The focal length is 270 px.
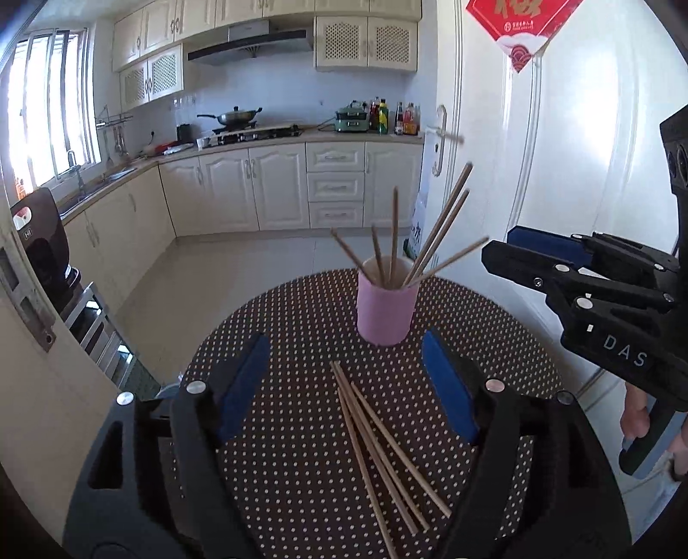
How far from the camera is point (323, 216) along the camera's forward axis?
193.5 cm

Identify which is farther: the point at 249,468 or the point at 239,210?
the point at 239,210

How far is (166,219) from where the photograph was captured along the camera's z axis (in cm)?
177.0

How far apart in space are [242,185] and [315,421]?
181.1 centimetres

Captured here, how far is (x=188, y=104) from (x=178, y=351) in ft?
6.628

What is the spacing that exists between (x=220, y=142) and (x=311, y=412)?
200.9 cm

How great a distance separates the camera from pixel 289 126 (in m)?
1.716

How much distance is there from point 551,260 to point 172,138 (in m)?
2.720

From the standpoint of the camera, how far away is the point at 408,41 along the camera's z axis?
4.565 feet

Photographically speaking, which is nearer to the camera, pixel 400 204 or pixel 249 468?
pixel 249 468

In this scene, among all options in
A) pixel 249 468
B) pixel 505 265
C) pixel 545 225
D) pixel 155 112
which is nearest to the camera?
pixel 505 265

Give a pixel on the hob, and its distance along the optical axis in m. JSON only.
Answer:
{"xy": [259, 135], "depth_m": 1.697}

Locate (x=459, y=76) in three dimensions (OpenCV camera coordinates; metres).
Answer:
(0.331, -0.553, 0.584)

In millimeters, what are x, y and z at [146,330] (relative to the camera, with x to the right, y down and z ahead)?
(-1122, 362, 1156)

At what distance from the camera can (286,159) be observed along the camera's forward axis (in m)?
1.670

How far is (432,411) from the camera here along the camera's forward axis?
10.91 inches

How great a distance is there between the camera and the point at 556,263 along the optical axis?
0.339 ft

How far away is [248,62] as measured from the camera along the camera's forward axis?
5.199 ft
